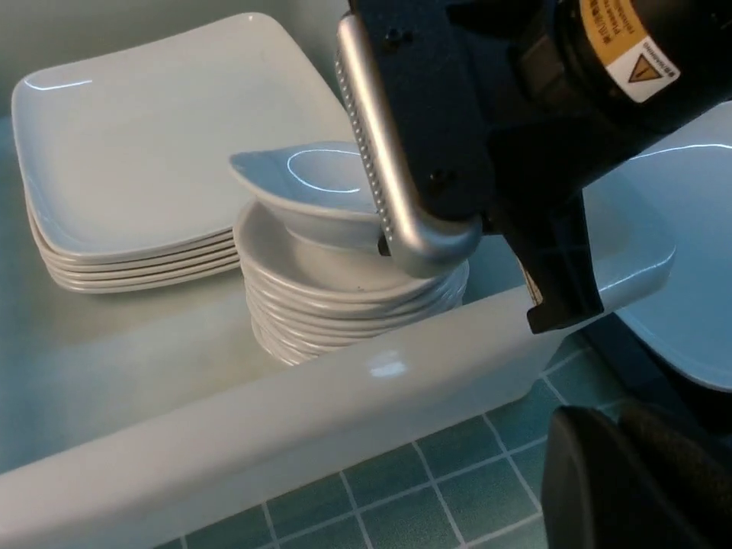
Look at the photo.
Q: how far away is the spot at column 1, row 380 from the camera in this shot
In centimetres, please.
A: 45.0cm
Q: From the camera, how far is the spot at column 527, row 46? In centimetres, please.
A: 20.3cm
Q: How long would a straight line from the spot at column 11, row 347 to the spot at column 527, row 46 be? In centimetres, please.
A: 41.3cm
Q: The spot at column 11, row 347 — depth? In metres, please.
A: 0.470m
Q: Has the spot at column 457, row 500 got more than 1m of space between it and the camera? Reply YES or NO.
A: NO
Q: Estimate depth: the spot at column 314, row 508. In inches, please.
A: 15.7in
